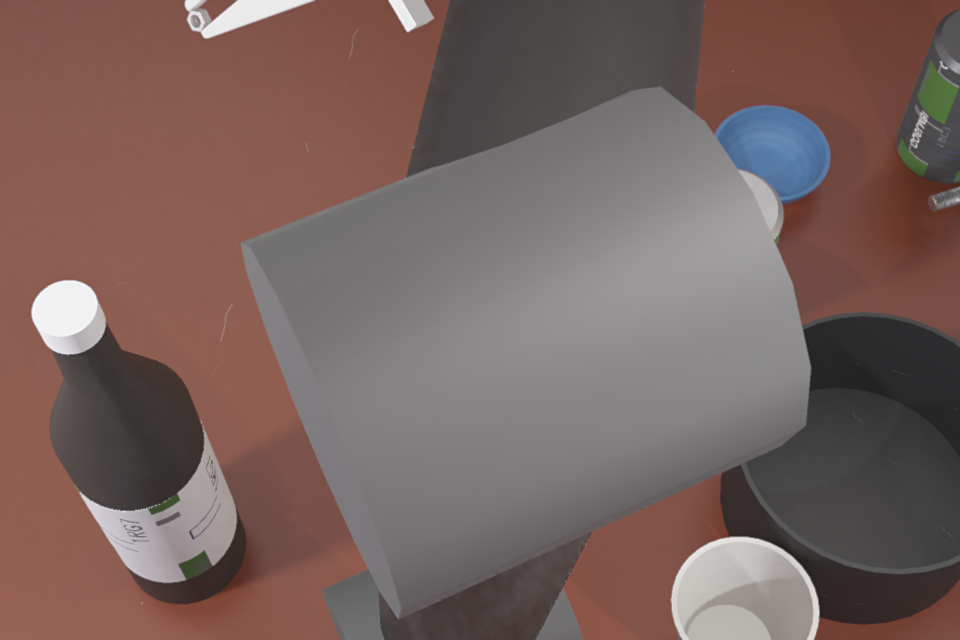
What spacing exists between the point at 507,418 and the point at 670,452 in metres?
0.041

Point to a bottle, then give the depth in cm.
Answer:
(138, 454), 77.0 cm

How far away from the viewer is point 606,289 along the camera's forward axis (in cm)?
30.7

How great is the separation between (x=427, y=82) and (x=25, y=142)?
0.998 feet

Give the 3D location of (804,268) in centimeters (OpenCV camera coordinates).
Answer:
(22.8, -3.6, 105.2)

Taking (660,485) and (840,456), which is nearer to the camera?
(660,485)

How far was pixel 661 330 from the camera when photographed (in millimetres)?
308

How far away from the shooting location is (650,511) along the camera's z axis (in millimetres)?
963

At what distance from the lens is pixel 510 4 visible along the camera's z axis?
0.373m

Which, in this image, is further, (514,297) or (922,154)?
(922,154)

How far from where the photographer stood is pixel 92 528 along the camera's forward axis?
3.165ft

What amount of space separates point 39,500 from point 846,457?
0.525 meters

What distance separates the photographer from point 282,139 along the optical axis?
1.118m

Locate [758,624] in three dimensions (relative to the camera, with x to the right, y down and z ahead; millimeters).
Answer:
(171, 187, 920)

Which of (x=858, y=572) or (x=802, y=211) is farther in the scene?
(x=802, y=211)

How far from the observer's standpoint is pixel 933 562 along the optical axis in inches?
36.92

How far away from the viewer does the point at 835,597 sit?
2.917 feet

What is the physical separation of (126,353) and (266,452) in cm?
24.0
